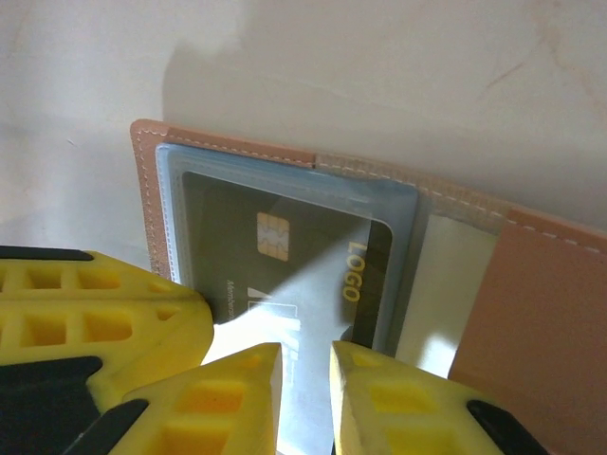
Input: tell me up or down in the wrist image to point at the credit card
Output: up
